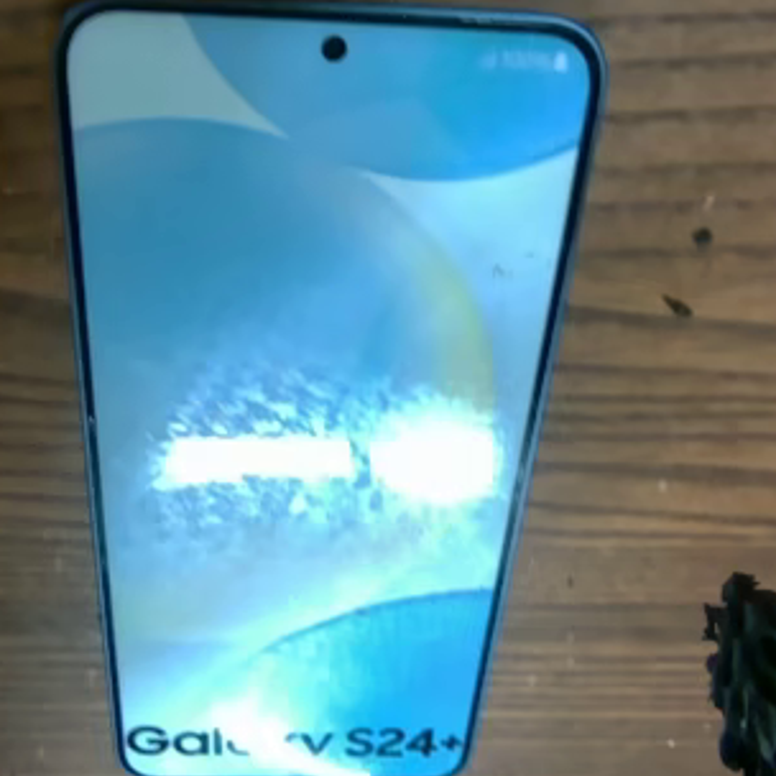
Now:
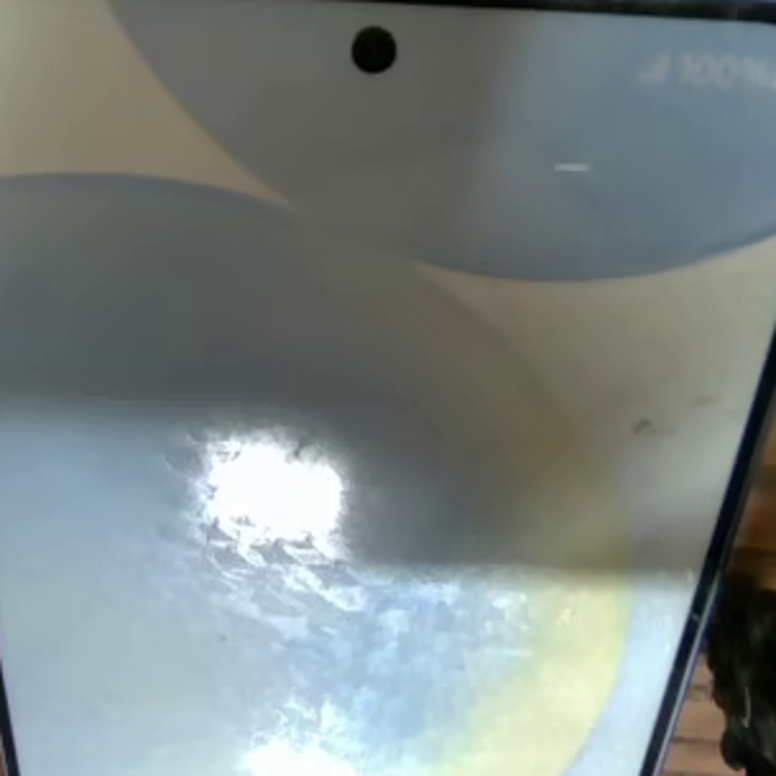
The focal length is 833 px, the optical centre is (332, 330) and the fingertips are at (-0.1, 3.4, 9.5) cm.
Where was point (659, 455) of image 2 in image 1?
[507, 290]
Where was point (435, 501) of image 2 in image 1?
[375, 323]
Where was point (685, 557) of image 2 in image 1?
[527, 360]
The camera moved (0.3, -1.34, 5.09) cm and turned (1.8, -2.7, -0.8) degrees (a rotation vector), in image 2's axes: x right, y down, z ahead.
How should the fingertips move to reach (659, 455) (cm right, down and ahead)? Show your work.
Match in image 1: (507, 290)
Lens distortion: small
Without the rotation = (507, 290) rotated by (-1.8, 2.7, 0.8) degrees = (549, 319)
Disparity in y = 319 − 455 = -136 px
Pixels from centre = 319 − 330 = -11 px
Depth = (focal length × move down − pixels from centre × move ahead) / disparity = (833 × (-1.34) − (-11) × 5.09) / (-136) = (-1116.22 − (-55.99)) / (-136) = -1060.23 / (-136) = 7.8 cm
Right of the camera = (x − centre x) × depth / focal length = (659 − 332) × 7.8 / 833 = 3.1 cm
Down from the camera = (y − centre y) × depth / focal length = (455 − 330) × 7.8 / 833 = 1.2 cm
From the fingertips = (right, down, depth) − fingertips = (3.1, 1.2, 7.8) − (-0.1, 3.4, 9.5) = (3.2, -2.2, -1.7) cm
Between the fingers? no
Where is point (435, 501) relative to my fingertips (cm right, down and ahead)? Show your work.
Match in image 1: (375, 323)
Lens distortion: small
Without the rotation = (375, 323) rotated by (-1.8, 2.7, 0.8) degrees = (414, 350)
Disparity in y = 350 − 501 = -151 px
Pixels from centre = 350 − 330 = 20 px
Depth = (focal length × move down − pixels from centre × move ahead) / disparity = (833 × (-1.34) − 20 × 5.09) / (-151) = (-1116.22 − 101.8) / (-151) = -1218.02 / (-151) = 8.1 cm
Right of the camera = (x − centre x) × depth / focal length = (435 − 332) × 8.1 / 833 = 1.0 cm
Down from the camera = (y − centre y) × depth / focal length = (501 − 330) × 8.1 / 833 = 1.7 cm
From the fingertips = (right, down, depth) − fingertips = (1.0, 1.7, 8.1) − (-0.1, 3.4, 9.5) = (1.1, -1.7, -1.4) cm
Between the fingers? no
